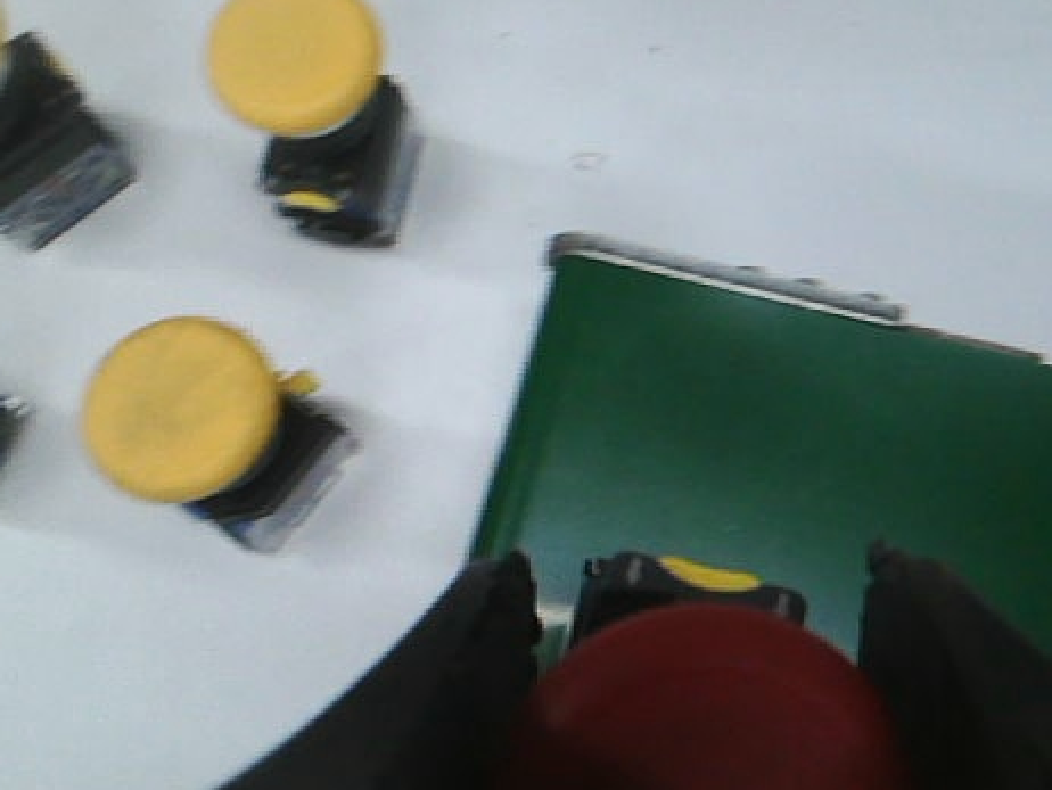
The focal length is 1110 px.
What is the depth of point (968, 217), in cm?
33.0
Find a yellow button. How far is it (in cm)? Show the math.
Position in the image: (294, 53)
Edges: (210, 54), (381, 54)
Span in the image = 381 - 210 = 171 px
Physical span ≈ 3.6 cm
Depth = focal length × physical span / span in the image = 1110 × 3.6 / 171 = 23.4 cm
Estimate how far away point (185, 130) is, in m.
0.320
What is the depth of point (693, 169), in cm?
32.7
